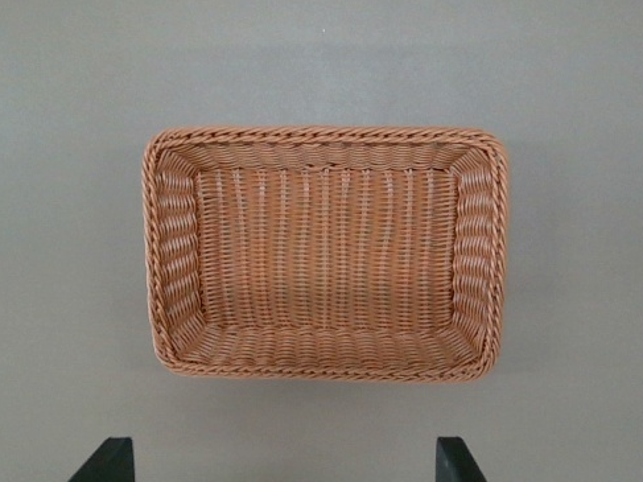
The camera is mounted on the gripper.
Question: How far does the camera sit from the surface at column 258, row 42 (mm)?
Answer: 527 millimeters

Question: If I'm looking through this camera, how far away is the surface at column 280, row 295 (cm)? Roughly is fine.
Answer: 56 centimeters

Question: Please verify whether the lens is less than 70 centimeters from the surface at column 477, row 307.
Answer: yes

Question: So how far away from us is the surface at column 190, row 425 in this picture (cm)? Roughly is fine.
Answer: 58 centimeters

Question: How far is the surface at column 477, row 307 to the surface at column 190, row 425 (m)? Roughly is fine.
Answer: 0.35 meters

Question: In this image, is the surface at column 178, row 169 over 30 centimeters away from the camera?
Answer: yes

